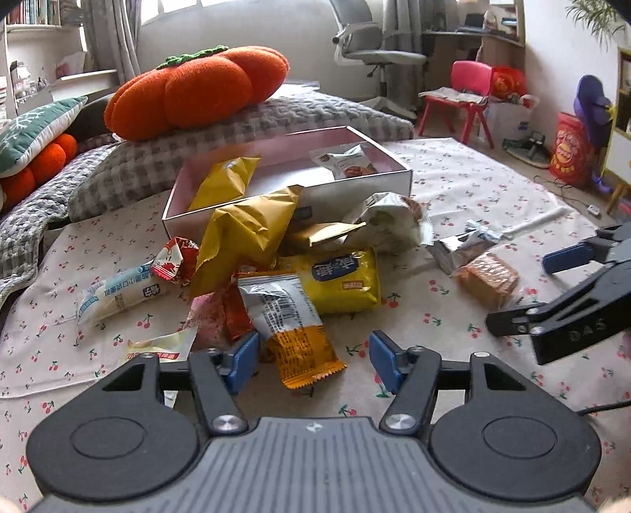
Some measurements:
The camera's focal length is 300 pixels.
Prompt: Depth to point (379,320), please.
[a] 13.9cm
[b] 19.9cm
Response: [b]

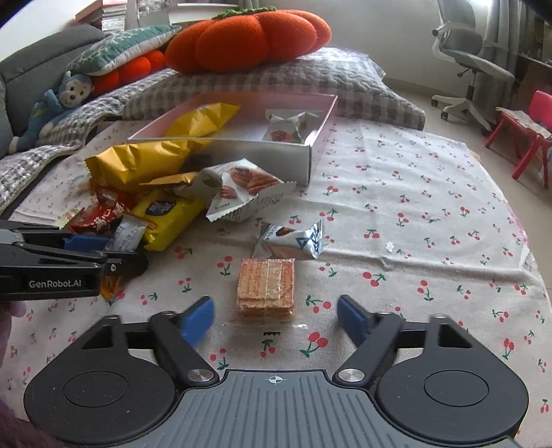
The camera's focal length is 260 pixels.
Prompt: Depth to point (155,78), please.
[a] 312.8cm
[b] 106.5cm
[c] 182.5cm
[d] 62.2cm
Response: [d]

